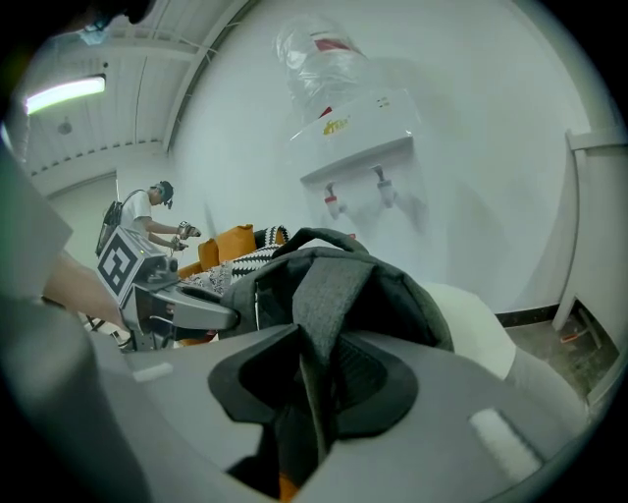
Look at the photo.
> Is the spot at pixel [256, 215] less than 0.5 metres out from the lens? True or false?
false
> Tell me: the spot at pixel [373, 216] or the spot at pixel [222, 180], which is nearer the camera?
Between the spot at pixel [373, 216] and the spot at pixel [222, 180], the one that comes first in depth is the spot at pixel [373, 216].
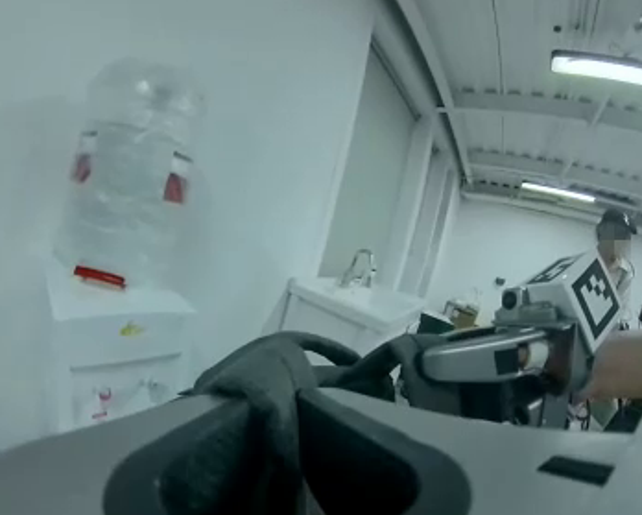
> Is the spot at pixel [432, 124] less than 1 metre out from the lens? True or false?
false
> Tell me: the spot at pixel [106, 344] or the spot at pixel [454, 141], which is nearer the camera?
Between the spot at pixel [106, 344] and the spot at pixel [454, 141], the one that comes first in depth is the spot at pixel [106, 344].
